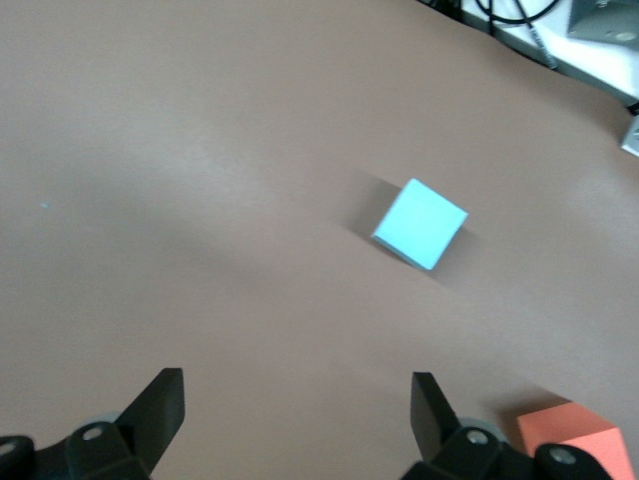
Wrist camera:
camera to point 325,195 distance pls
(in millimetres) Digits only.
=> 410
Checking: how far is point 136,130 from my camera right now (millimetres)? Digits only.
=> 421
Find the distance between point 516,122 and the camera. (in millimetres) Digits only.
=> 405
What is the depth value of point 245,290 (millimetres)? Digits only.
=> 409
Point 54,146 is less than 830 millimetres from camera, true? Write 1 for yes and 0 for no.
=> 1
